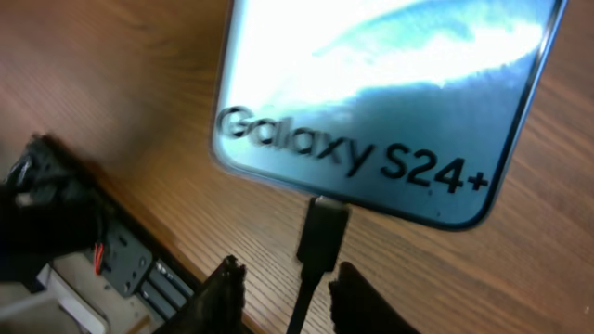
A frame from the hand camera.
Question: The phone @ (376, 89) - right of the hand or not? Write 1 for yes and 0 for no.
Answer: 1

